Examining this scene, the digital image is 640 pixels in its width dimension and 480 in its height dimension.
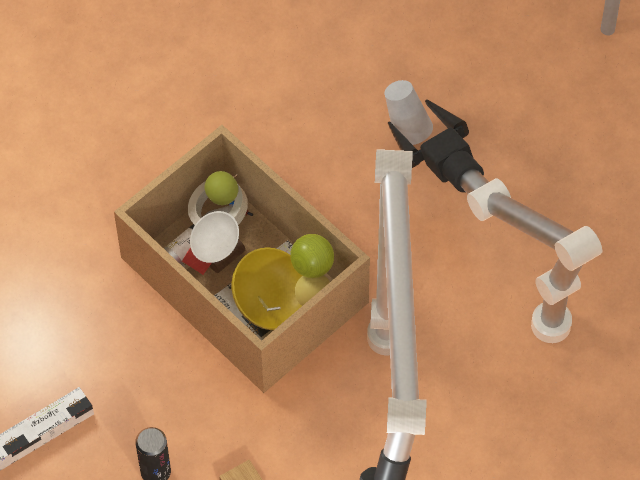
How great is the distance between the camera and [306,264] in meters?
4.256

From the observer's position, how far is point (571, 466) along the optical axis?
13.944 ft

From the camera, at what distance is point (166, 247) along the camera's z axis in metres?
4.407

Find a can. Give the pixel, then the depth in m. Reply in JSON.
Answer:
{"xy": [153, 454], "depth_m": 4.122}

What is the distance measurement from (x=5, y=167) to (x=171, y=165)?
1.237 ft

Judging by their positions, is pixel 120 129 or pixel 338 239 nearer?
pixel 338 239

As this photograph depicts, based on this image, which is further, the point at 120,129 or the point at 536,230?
the point at 120,129

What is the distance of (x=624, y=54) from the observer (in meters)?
4.664

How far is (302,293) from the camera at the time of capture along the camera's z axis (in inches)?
169.24

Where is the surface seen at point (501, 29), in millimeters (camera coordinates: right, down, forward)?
(349, -405, 4693)

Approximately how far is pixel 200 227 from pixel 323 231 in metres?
0.223

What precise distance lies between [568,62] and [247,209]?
68.8cm

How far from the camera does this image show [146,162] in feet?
14.938

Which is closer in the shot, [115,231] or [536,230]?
[536,230]

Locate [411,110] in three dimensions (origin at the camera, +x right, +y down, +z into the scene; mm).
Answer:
(167, -237, 4467)

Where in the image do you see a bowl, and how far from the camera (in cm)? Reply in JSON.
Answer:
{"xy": [214, 237], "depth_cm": 434.2}

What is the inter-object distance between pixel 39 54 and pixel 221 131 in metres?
0.486

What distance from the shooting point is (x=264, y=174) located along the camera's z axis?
4352 mm

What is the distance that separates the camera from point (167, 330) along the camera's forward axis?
438.3cm
